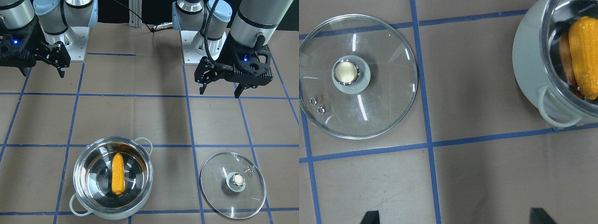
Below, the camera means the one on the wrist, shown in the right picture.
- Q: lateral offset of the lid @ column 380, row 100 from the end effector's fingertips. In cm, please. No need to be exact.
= left: 12
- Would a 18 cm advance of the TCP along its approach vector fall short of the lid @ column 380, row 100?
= yes
